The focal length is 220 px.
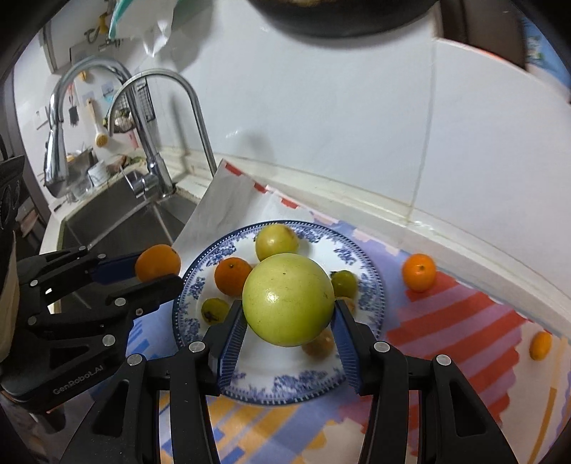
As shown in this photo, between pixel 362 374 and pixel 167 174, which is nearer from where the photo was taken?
pixel 362 374

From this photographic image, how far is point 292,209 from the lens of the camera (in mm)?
297

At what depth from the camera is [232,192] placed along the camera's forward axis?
0.279 meters

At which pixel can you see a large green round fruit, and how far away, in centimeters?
(288, 298), 9.7 centimeters

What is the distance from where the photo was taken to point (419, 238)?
0.712 feet

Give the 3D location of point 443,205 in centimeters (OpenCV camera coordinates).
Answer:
(16.3, -4.3, 18.8)

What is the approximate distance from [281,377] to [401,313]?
13.2 cm

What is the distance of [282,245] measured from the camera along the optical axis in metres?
0.224

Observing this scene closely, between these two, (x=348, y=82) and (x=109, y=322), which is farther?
(x=348, y=82)

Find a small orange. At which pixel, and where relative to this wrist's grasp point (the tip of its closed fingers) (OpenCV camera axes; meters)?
(232, 275), offset (-0.057, -0.007, 0.083)

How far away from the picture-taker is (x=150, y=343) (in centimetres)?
18.7

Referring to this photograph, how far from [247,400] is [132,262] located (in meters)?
0.140

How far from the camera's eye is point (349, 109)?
0.193 meters

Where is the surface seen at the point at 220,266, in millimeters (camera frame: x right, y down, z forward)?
(-70, 21, 219)

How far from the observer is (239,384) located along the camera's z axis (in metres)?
0.154

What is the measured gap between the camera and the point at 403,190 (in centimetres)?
21.3

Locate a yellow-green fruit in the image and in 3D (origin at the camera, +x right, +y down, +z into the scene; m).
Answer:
[276,240], at (-0.012, -0.006, 0.225)

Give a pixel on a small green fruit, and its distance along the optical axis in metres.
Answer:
(215,310), 0.191 metres

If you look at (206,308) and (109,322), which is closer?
(109,322)

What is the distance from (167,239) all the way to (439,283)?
1.371ft

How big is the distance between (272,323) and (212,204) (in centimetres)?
21.1
